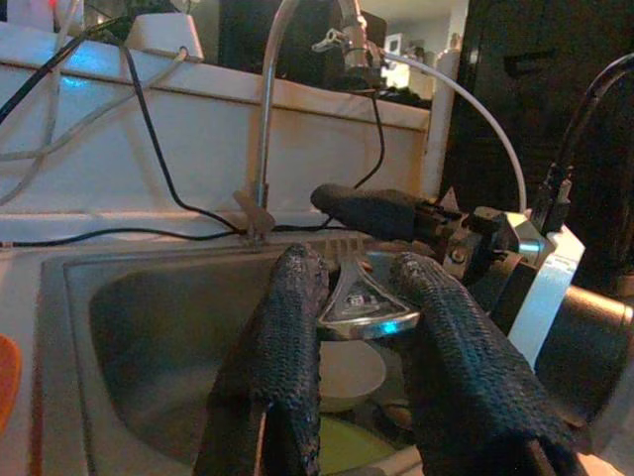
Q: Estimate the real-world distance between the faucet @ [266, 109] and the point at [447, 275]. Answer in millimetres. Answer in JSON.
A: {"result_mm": 495}
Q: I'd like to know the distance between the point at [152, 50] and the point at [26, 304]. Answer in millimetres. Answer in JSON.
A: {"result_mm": 306}
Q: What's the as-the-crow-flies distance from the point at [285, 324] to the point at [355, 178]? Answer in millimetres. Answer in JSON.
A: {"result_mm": 666}
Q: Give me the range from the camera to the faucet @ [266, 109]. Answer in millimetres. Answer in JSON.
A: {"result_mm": 534}
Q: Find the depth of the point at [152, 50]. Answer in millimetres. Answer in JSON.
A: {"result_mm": 456}
